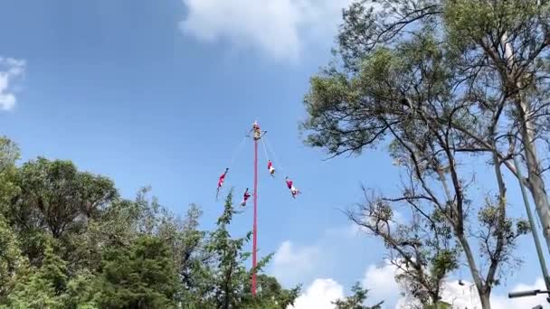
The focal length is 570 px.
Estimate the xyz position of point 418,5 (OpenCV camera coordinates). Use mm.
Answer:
(3171, -3291, 12648)

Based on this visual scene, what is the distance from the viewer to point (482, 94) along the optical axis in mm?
11391

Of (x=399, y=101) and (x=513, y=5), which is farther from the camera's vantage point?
(x=399, y=101)

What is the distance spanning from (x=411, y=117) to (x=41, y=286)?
28.5 feet

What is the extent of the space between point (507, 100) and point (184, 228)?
45.6ft

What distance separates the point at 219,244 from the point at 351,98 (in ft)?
15.7

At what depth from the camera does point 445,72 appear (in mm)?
11008

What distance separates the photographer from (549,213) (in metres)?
9.94

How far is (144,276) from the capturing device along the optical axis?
44.3ft

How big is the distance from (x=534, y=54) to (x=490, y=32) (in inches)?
43.6

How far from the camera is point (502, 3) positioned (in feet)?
31.9

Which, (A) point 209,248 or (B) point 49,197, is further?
(B) point 49,197

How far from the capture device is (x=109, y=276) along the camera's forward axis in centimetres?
1355

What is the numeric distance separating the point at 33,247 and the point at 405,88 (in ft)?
56.6

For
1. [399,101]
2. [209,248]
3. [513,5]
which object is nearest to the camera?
[209,248]

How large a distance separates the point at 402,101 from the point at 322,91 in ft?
5.29

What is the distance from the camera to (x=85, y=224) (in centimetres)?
2433

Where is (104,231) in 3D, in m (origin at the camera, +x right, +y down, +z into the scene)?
(-6.52, 2.96, 21.88)

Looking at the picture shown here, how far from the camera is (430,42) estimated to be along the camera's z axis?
35.5 feet

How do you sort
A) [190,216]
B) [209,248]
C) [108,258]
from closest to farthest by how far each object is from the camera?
[209,248], [108,258], [190,216]

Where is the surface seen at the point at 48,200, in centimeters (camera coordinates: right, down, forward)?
(-944, 190, 2381)

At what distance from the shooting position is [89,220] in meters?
24.0

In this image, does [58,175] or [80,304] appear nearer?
[80,304]
